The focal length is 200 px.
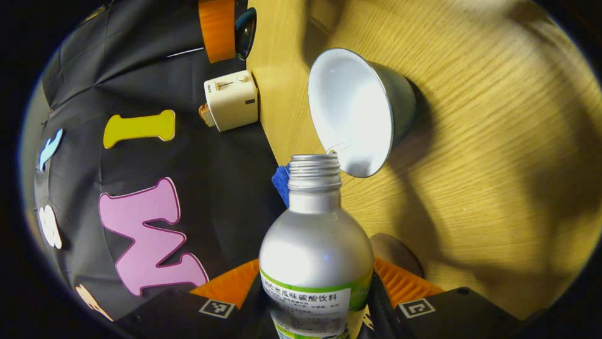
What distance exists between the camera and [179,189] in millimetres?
523

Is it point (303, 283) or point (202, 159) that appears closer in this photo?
point (303, 283)

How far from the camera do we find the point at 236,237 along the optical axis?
508 mm

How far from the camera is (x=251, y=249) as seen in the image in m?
0.499

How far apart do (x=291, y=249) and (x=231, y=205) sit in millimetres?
527

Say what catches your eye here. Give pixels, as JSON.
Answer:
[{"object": "teacup", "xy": [355, 111]}, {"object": "silver water bottle", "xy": [315, 238]}, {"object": "coaster", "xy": [397, 253]}]

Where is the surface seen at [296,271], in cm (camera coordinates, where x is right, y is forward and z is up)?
(-0.3, 7.8, -5.1)

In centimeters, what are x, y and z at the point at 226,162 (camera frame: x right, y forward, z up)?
(-24.2, 61.8, 2.6)

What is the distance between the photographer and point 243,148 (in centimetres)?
65.1

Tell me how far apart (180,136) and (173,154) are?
71 millimetres

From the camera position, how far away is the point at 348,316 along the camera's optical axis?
0.077 m

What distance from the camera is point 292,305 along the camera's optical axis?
3.05 inches

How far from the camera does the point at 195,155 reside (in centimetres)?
57.6

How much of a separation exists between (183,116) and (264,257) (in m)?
0.639

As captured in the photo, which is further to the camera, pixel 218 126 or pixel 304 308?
pixel 218 126

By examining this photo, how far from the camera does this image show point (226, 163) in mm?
616

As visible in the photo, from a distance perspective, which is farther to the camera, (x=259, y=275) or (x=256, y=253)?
(x=256, y=253)
